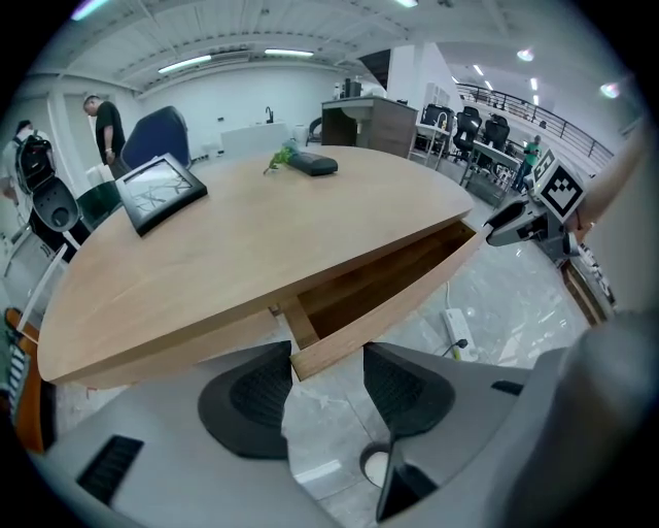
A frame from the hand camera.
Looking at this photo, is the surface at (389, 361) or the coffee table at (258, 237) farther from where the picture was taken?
coffee table at (258, 237)

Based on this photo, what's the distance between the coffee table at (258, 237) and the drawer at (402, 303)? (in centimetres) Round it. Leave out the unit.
12

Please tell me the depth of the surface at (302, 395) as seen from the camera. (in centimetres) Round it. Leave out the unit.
36

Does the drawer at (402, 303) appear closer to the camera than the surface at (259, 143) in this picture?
Yes

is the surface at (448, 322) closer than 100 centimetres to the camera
Yes

